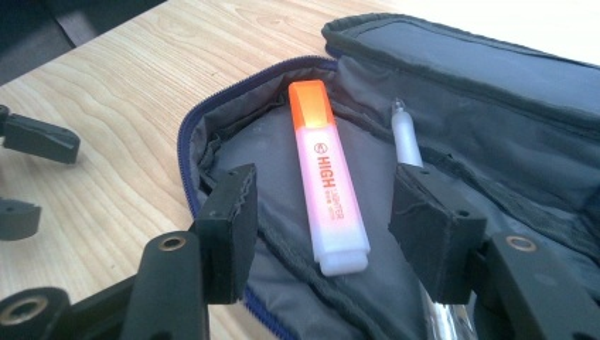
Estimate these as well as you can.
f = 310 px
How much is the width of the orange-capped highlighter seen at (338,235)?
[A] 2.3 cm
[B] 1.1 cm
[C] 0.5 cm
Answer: [A] 2.3 cm
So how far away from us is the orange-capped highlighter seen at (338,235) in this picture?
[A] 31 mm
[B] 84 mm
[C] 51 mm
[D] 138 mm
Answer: [D] 138 mm
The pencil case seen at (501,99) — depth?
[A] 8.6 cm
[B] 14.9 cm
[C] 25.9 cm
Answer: [B] 14.9 cm
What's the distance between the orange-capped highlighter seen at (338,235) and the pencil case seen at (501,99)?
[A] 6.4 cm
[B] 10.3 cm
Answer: [B] 10.3 cm
